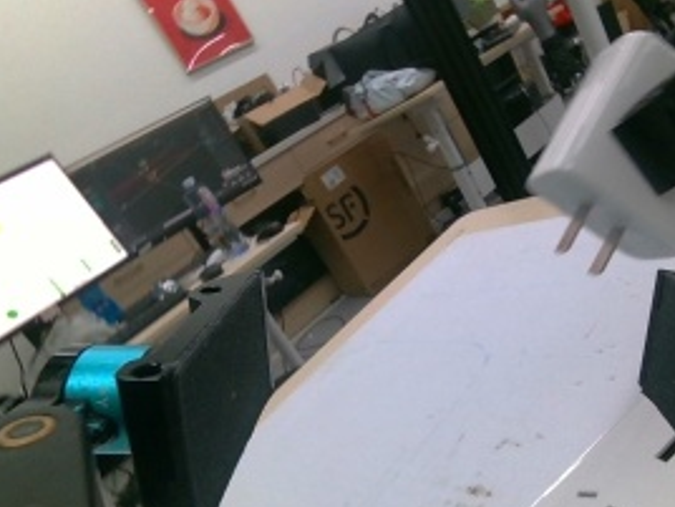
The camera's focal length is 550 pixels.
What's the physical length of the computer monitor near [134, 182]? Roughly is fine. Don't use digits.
Four hundred seventy-nine millimetres
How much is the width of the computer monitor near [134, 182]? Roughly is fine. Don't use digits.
Three hundred eighteen millimetres
